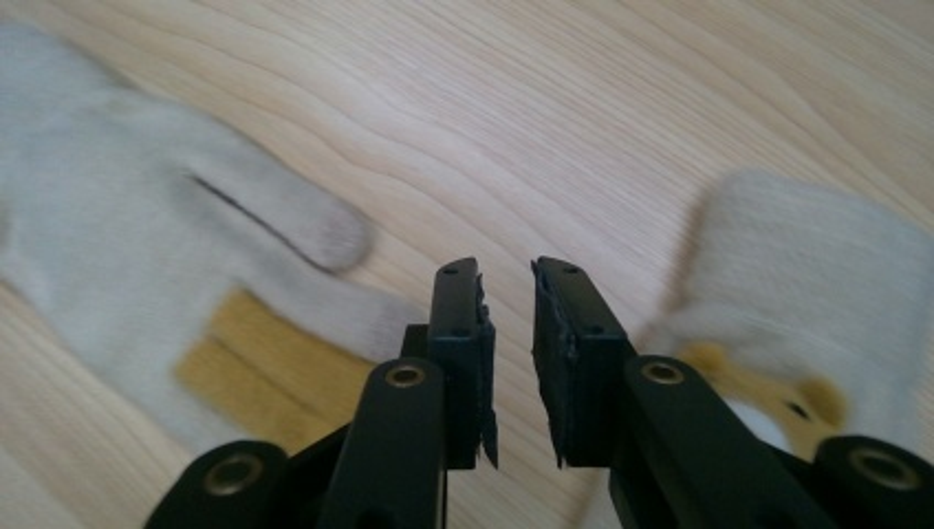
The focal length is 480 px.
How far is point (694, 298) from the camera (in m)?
0.166
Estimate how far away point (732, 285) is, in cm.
16.6
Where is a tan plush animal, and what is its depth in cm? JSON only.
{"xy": [791, 413], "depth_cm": 12.2}
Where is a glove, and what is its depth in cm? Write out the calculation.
Pixel: (159, 219)
Opposite edges: (87, 364), (235, 134)
Size in the image = √((235 - 87)² + (364 - 134)²) = 274 px
Real size ≈ 9.3 cm
Depth = focal length · real size / size in the image = 480 · 9.3 / 274 = 16.3 cm
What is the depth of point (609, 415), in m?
0.076
